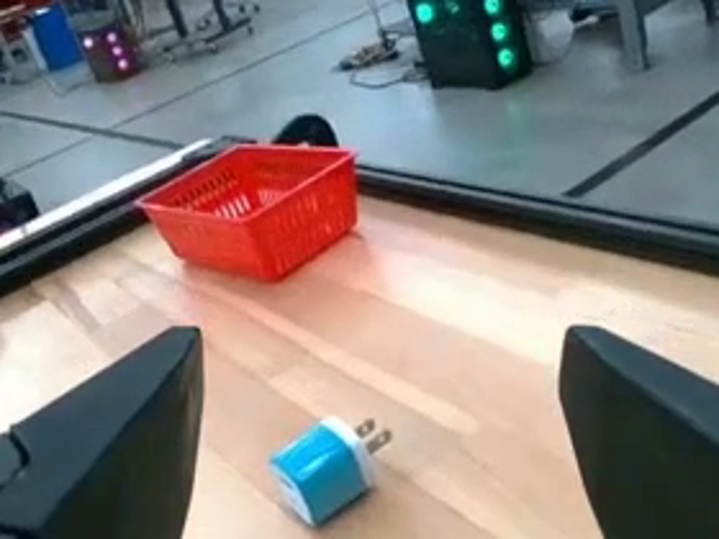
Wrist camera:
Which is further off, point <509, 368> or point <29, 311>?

Point <29, 311>.

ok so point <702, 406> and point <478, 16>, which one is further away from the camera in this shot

Point <478, 16>.

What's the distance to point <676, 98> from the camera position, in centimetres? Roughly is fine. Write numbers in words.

Two hundred eighty-seven centimetres.

